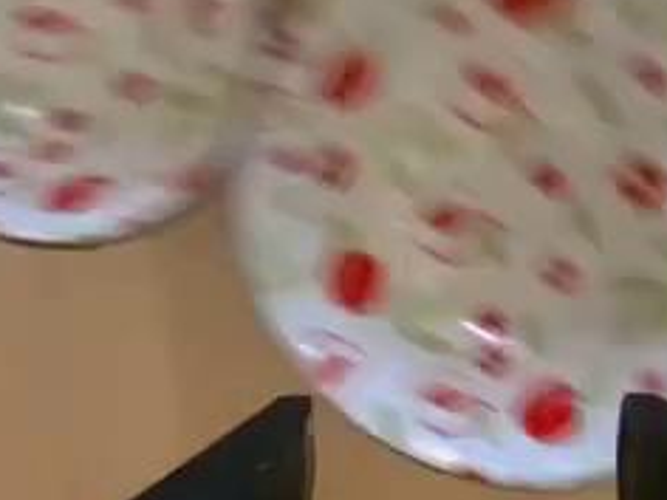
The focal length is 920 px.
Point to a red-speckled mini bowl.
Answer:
(544, 182)

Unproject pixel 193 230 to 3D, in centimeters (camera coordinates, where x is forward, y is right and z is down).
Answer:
(26.9, -4.1, -0.6)

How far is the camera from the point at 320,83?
0.203 m

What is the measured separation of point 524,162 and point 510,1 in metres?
0.036

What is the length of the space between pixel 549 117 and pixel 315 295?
0.221ft

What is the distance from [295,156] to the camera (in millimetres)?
208

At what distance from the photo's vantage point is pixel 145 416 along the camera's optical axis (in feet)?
0.943

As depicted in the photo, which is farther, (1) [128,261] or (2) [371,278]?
(1) [128,261]

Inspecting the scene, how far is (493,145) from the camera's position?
211 mm

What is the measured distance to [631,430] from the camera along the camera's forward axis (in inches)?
3.63

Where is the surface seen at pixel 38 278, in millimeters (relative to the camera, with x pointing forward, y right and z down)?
(289, -93, 9)

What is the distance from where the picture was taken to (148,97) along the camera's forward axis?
243mm

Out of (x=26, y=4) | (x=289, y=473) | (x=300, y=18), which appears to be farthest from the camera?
(x=26, y=4)

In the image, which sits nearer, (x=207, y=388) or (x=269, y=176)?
(x=269, y=176)

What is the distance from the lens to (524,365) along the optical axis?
0.210 meters

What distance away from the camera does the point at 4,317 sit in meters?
0.295

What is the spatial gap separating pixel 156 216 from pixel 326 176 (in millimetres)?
42

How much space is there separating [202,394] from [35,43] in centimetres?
11.2
